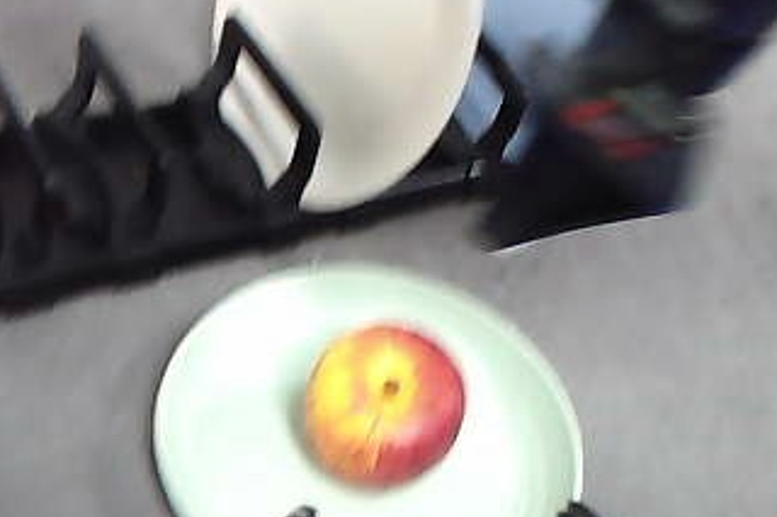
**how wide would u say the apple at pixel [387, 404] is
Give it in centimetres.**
roughly 7.1 centimetres

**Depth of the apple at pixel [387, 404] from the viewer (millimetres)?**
roughly 474 millimetres

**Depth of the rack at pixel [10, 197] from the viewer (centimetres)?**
roughly 55.7 centimetres

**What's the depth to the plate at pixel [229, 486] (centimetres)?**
roughly 49.8 centimetres

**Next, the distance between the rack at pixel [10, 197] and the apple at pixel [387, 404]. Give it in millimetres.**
roughly 232 millimetres

